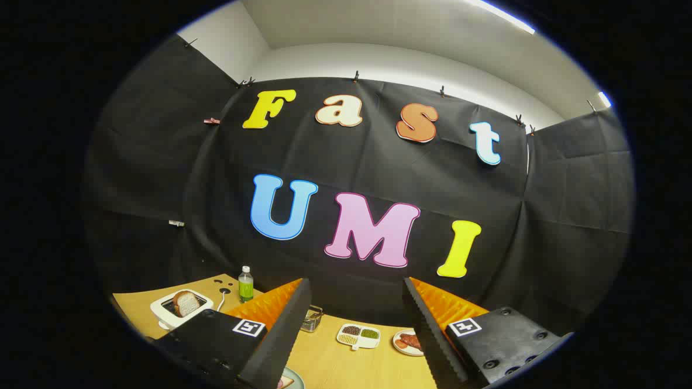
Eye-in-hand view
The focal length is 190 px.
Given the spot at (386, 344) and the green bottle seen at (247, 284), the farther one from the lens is the green bottle seen at (247, 284).
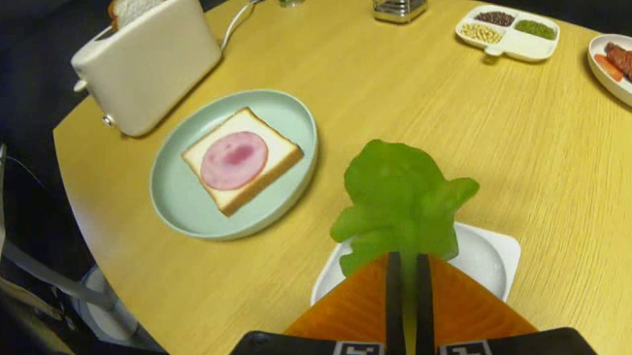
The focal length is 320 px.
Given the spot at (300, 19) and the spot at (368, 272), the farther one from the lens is the spot at (300, 19).
